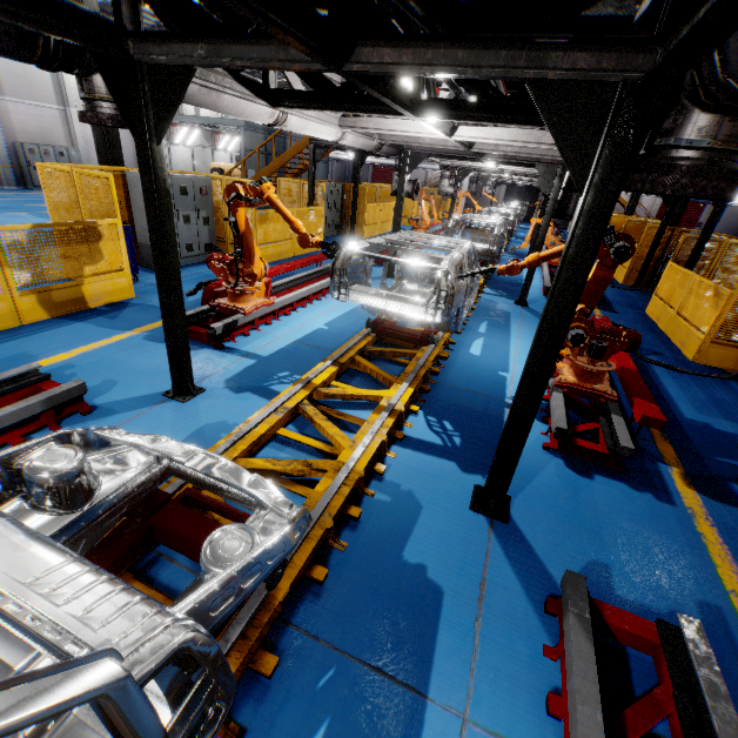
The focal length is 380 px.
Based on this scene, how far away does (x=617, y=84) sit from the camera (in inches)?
86.6

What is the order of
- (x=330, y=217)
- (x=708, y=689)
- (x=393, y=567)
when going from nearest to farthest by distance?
1. (x=708, y=689)
2. (x=393, y=567)
3. (x=330, y=217)

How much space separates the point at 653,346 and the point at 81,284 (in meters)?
11.8

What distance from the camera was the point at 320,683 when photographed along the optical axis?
2.29m

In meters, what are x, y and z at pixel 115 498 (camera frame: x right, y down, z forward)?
(-1.65, 0.84, 2.45)

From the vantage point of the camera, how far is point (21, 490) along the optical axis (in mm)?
2216

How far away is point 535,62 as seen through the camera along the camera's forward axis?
231 cm

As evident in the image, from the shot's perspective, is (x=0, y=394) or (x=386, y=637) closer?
(x=386, y=637)

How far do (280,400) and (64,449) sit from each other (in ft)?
7.65

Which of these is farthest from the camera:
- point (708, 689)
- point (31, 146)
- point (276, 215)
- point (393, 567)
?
point (31, 146)

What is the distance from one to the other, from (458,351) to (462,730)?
5.54m

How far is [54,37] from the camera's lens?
2.77 meters

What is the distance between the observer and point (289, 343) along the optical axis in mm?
6536

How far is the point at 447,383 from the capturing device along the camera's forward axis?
5863 millimetres

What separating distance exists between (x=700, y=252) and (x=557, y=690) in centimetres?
1209

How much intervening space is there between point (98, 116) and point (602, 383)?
6513 mm

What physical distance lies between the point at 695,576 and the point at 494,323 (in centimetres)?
616

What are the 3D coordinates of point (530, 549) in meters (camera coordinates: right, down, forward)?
(1.42, 1.59, 3.31)

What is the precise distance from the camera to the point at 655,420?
4363 millimetres

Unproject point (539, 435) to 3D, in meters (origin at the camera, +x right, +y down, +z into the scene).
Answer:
(2.23, 0.86, 4.88)

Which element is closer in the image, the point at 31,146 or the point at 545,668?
the point at 545,668

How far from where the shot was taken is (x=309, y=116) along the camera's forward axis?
18.9 ft
